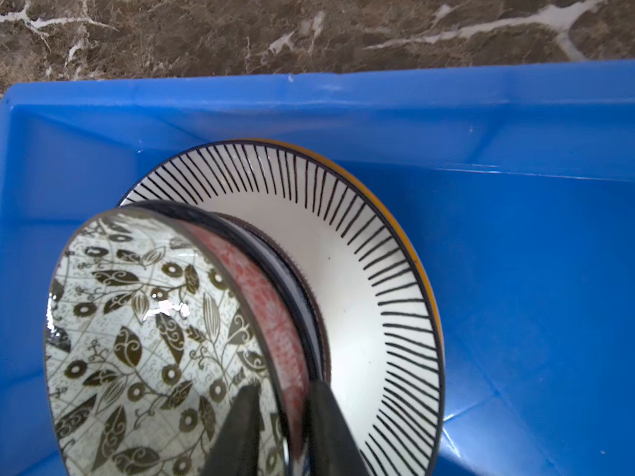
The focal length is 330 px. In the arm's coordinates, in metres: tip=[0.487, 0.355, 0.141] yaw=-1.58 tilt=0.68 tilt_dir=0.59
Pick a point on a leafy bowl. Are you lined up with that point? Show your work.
Leafy bowl: pixel (145, 355)
Where the gripper would land, going straight down: (280, 401)
Error right in the image ~ -0.080 m
Error up in the image ~ -0.006 m (as if seen from straight overhead; perspective puts the point's pixel above the landing spot)
Image right, in the arm's axes = (cos(yaw), sin(yaw)) = (cos(-1.58), sin(-1.58)) = (-0.009, -1.000)
Image up, in the arm's axes = (-sin(yaw), cos(yaw)) = (1.000, -0.009)
Move = error right * image right + error up * image up = -0.080 * (-0.009, -1.000) + (-0.006) * (1.000, -0.009) = (-0.005, 0.080) m
Target = tip + move = (0.487, 0.355) + (-0.005, 0.080) = (0.482, 0.435) m
Distance to move = sqrt((-0.005)**2 + 0.080**2) = 0.080 m
Lined up (within 0.02 m)? 0.080 >= 0.02, so no
